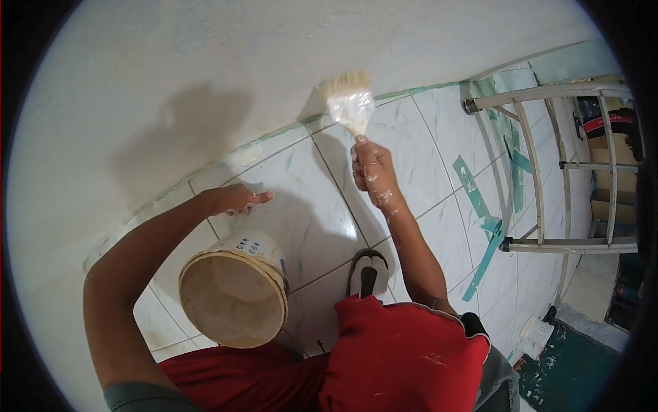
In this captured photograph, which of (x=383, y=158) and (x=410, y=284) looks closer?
(x=383, y=158)

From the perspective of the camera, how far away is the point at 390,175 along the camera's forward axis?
30.5cm

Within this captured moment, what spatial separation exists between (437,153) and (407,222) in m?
0.30

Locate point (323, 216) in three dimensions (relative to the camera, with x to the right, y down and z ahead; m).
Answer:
(-0.015, 0.013, 0.470)

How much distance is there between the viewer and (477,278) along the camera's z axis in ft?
1.97

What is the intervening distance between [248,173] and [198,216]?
0.18 meters

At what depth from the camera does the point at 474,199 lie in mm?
551

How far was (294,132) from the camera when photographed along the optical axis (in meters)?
0.44

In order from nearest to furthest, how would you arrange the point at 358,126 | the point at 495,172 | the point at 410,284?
the point at 358,126
the point at 410,284
the point at 495,172

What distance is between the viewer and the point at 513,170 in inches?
22.93

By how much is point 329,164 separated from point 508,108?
817 mm

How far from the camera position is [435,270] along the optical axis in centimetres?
33.9

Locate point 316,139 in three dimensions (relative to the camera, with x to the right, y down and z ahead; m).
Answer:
(-0.030, -0.158, 0.450)

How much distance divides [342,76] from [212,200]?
27.6 centimetres

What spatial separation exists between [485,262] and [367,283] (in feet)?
1.66

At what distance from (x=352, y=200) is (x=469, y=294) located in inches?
22.76

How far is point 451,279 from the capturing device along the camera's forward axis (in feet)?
1.88

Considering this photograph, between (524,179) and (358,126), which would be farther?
(524,179)

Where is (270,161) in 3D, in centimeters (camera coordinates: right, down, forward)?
(-13.0, -10.7, 43.6)

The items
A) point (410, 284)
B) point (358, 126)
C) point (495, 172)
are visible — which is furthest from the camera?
point (495, 172)

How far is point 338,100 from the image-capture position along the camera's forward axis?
0.28 metres

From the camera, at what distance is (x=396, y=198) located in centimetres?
31.5

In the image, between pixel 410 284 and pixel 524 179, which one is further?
pixel 524 179
